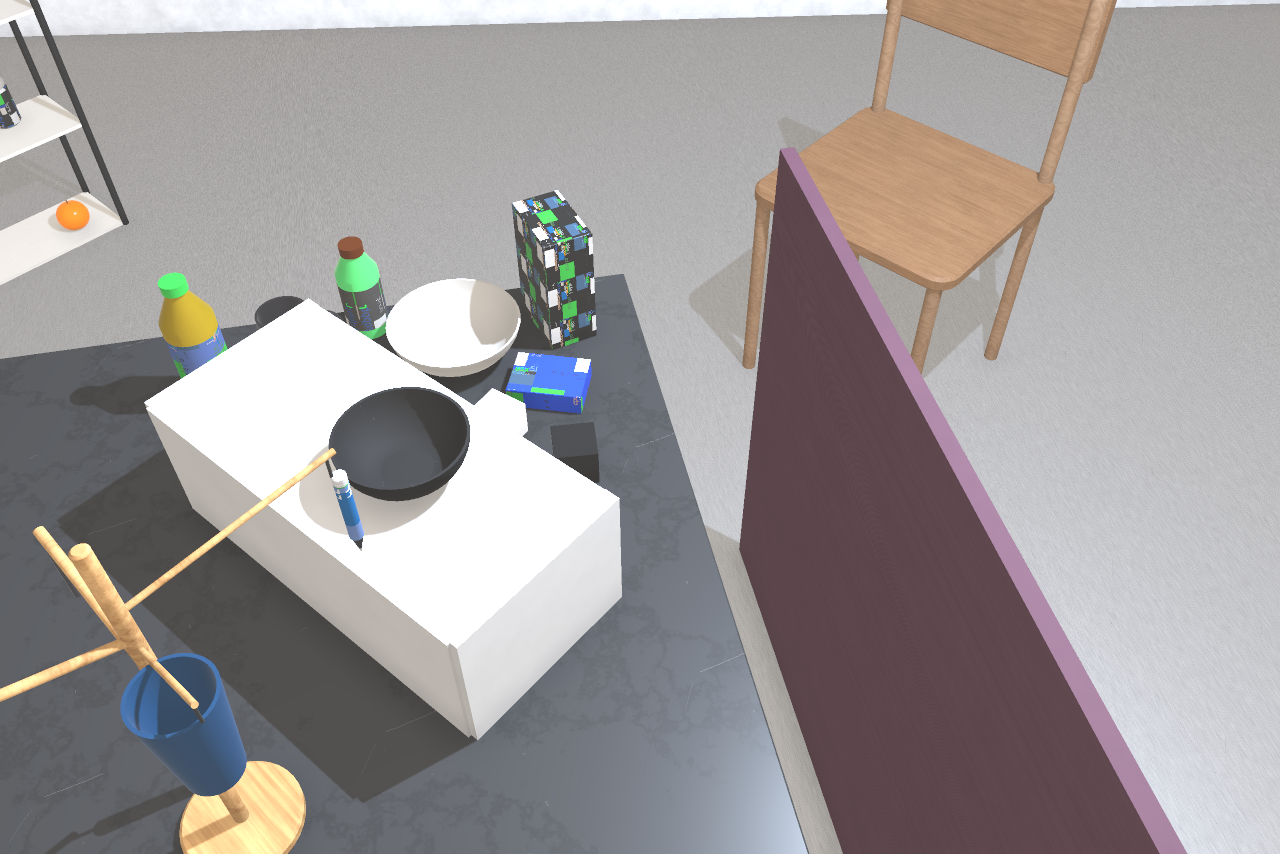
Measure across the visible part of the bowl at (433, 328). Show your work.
Physical size ≈ 16.6 cm
Edge pixels: (386, 328), (518, 328)
Size in pixels = 518 − 386 = 132 px
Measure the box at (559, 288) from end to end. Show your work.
Physical size ≈ 19.4 cm
Edge pixels: (549, 192), (565, 345)
Size in pixels = √((565 − 549)² + (345 − 192)²) = 154 px
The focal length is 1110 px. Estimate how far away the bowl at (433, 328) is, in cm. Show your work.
Distance = focal length × physical size / size in pixels = 1110 × 16.6 / 132 = 139.6 cm
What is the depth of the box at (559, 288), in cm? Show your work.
Distance = focal length × physical size / size in pixels = 1110 × 19.4 / 154 = 139.8 cm
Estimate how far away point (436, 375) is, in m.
1.371
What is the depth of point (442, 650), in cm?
96.0
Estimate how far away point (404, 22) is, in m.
3.502
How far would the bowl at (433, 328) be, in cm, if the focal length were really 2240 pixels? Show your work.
Distance = focal length × physical size / size in pixels = 2240 × 16.6 / 132 = 281.7 cm
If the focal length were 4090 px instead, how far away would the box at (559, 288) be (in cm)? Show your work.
Distance = focal length × physical size / size in pixels = 4090 × 19.4 / 154 = 515.2 cm
